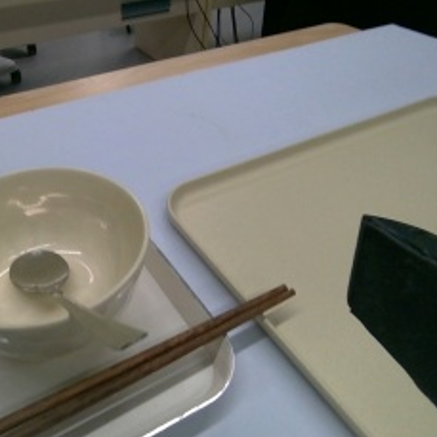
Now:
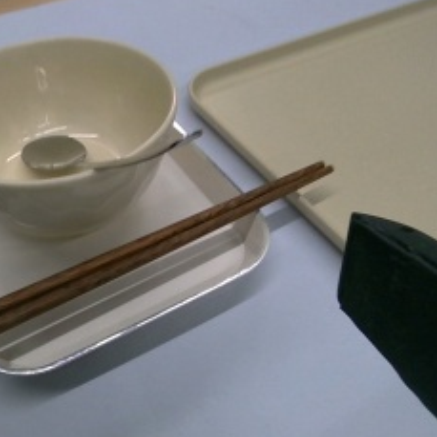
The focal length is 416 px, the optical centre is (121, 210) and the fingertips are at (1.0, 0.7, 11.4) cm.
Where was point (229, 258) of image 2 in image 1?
[199, 381]
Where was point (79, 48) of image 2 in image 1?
[65, 178]
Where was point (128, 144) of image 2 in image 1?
[107, 267]
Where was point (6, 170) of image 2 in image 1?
out of view
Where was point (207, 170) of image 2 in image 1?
[180, 290]
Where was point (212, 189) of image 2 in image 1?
[185, 308]
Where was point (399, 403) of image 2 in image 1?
out of view
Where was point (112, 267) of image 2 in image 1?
[87, 396]
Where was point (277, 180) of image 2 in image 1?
[243, 304]
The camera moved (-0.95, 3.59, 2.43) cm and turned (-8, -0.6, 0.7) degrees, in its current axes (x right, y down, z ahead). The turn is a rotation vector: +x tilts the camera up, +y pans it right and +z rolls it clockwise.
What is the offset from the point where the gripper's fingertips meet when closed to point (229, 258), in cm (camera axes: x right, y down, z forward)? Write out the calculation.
Same point in image 1: (199, 381)
Lens distortion: small
Without the rotation = (199, 381) rotated by (8, 0.6, -0.7) degrees = (202, 316)
Disparity in y = 316 - 258 = 58 px
Pixels from centre = 316 - 210 = 106 px
Depth = (focal length * move down - pixels from centre * move ahead) / disparity = (416 * 3.59 - 106 * 2.43) / 58 = (1493.44 - 257.58) / 58 = 1235.86 / 58 = 21.3 cm
Right of the camera = (x - centre x) * depth / focal length = (229 - 121) * 21.3 / 416 = 5.5 cm
Down from the camera = (y - centre y) * depth / focal length = (258 - 210) * 21.3 / 416 = 2.5 cm
From the fingertips = (right, down, depth) - fingertips = (5.5, 2.5, 21.3) - (1.0, 0.7, 11.4) = (4.5, 1.8, 9.9) cm
Between the fingers? no
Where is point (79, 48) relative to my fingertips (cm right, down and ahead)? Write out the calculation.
Same point in image 1: (65, 178)
Lens distortion: small
Without the rotation = (65, 178) rotated by (8, 0.6, -0.7) degrees = (68, 119)
Disparity in y = 119 - 48 = 71 px
Pixels from centre = 119 - 210 = -91 px
Depth = (focal length * move down - pixels from centre * move ahead) / disparity = (416 * 3.59 - (-91) * 2.43) / 71 = (1493.44 - (-221.13)) / 71 = 1714.57 / 71 = 24.1 cm
Right of the camera = (x - centre x) * depth / focal length = (79 - 121) * 24.1 / 416 = -2.4 cm
Down from the camera = (y - centre y) * depth / focal length = (48 - 210) * 24.1 / 416 = -9.4 cm
From the fingertips = (right, down, depth) - fingertips = (-2.4, -9.4, 24.1) - (1.0, 0.7, 11.4) = (-3.4, -10.1, 12.7) cm
Between the fingers? no
